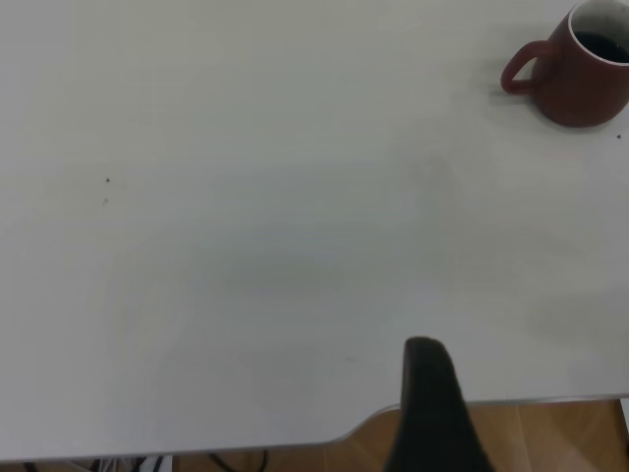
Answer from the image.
- Okay, point column 81, row 410 versus the cup at column 580, row 84: which one's closer to the camera?
(A) the cup at column 580, row 84
(B) point column 81, row 410
- B
- From this vantage point, how far off is point column 180, row 411?
(A) 18.0 inches
(B) 10.6 inches
- A
- How far away does point column 237, row 367 sit from the point where this was shot?
(A) 4.1 inches
(B) 18.6 inches
(C) 8.7 inches
- B
- Depth reading at point column 550, row 141?
(A) 22.8 inches
(B) 13.6 inches
- A
- Point column 531, row 102 is less than 34 inches from camera, true?
(A) No
(B) Yes
- B
